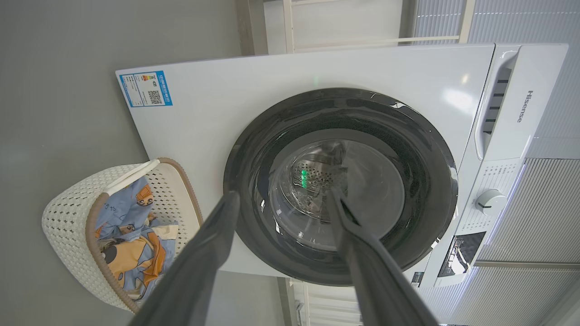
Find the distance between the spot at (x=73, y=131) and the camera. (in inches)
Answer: 14.5 in
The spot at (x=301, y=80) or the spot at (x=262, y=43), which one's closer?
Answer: the spot at (x=301, y=80)
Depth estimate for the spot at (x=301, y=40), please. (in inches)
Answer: 44.2 in
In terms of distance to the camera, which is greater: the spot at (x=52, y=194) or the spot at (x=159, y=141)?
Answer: the spot at (x=159, y=141)
